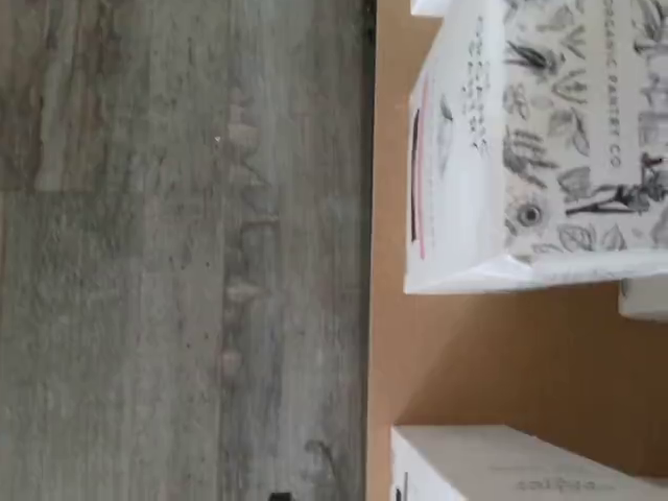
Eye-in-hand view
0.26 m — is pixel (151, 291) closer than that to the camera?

Nope

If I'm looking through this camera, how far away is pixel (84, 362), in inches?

16.3 in

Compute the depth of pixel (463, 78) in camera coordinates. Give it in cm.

23.0 cm

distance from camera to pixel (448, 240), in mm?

255 mm

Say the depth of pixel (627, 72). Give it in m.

0.189 m

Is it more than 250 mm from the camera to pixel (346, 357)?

Yep

